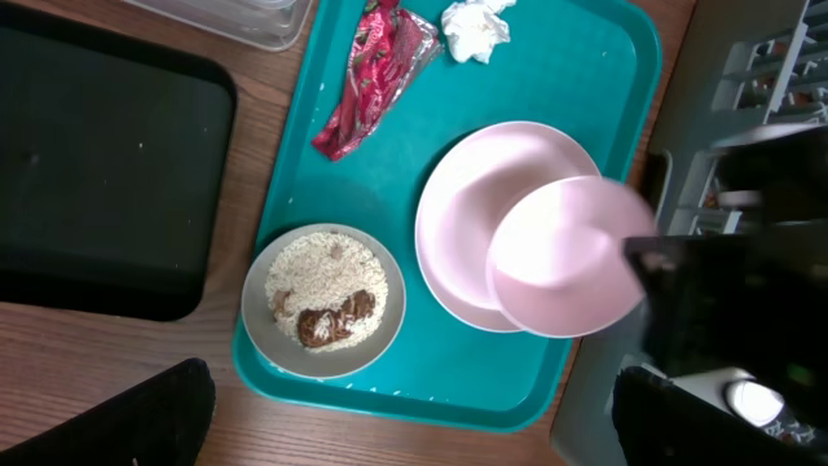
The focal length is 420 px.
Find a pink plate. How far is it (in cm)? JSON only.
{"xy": [562, 280], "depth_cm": 36.0}
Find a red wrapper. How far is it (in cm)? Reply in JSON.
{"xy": [395, 47], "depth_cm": 32.3}
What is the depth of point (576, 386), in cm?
42.1
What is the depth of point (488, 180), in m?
0.372
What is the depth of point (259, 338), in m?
0.318
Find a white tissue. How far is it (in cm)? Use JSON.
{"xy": [475, 30], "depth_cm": 32.9}
